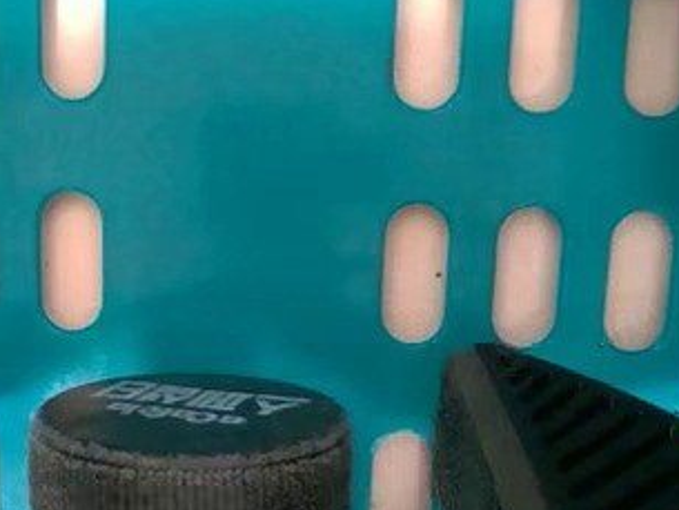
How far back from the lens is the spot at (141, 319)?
14.0 centimeters
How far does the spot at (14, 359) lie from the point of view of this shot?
14.0 centimeters
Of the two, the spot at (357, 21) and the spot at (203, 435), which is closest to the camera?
the spot at (203, 435)
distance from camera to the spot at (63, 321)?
13.9 centimeters
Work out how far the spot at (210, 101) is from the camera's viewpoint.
13.8 centimeters
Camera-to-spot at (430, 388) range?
14.5 centimeters
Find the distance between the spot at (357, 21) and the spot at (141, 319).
5.9 centimeters
